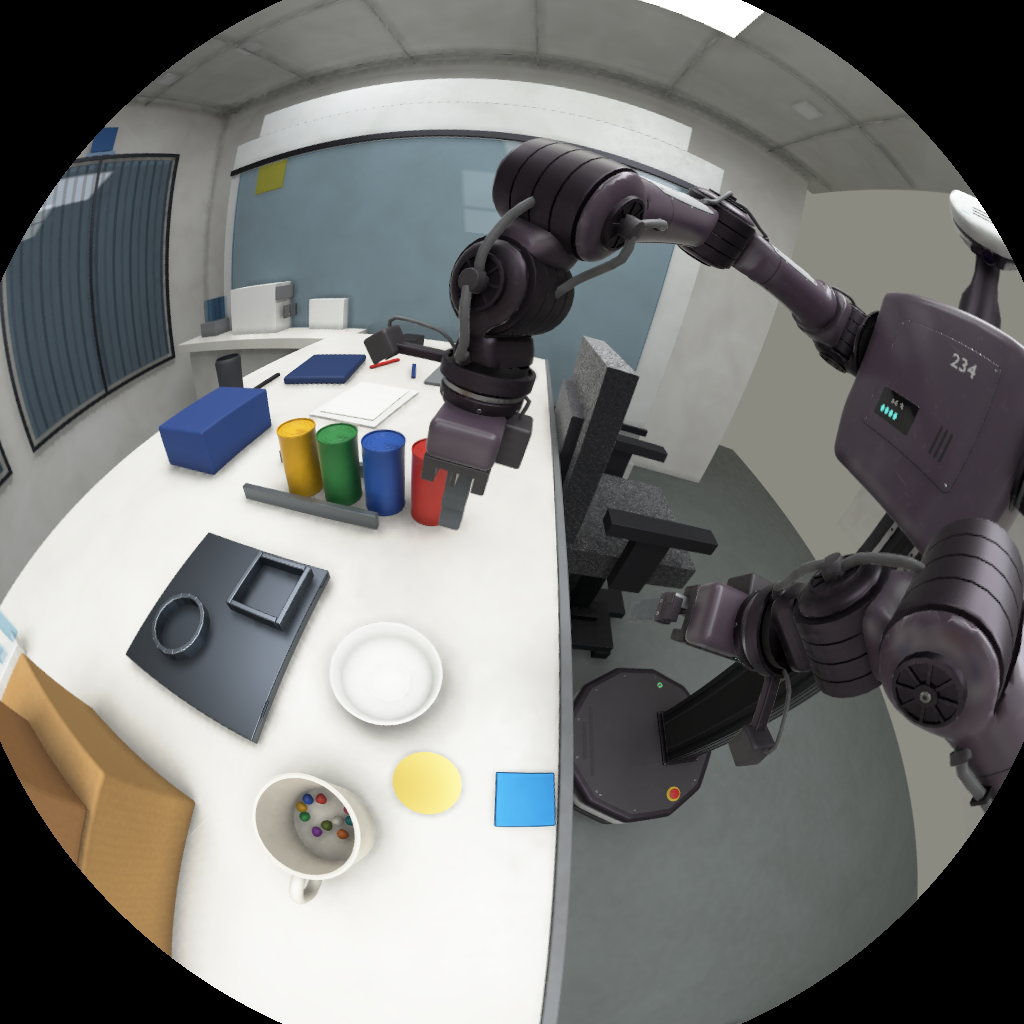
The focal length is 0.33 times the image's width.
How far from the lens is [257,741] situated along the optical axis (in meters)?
0.217

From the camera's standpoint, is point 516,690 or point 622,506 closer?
point 516,690

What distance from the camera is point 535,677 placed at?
0.359 meters

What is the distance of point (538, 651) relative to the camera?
0.386m

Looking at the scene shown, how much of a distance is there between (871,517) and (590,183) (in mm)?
4939

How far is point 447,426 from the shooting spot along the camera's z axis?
20.5cm

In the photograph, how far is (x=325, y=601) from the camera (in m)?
0.374

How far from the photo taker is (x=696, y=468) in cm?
262.5

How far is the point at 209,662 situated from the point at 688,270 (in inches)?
84.01

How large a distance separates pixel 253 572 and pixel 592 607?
1.228 meters

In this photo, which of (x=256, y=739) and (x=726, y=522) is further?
(x=726, y=522)

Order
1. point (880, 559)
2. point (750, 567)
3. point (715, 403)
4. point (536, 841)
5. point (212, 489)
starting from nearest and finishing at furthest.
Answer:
point (880, 559) < point (536, 841) < point (212, 489) < point (750, 567) < point (715, 403)

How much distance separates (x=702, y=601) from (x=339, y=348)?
1.547m

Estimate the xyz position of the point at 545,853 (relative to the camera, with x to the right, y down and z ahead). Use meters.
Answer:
(0.032, 0.322, 0.201)

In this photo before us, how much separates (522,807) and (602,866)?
0.965 m

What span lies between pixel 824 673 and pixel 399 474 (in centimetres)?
52.2

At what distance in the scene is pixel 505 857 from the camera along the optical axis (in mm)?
195

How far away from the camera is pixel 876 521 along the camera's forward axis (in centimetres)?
235.5

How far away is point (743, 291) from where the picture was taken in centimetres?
165.6

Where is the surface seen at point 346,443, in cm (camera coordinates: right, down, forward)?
(-24.2, -10.0, 44.7)

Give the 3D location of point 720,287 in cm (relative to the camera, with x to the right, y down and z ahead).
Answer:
(145.9, -157.1, 168.2)

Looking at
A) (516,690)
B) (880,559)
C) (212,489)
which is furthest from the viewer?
(212,489)

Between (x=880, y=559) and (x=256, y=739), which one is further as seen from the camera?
(x=256, y=739)
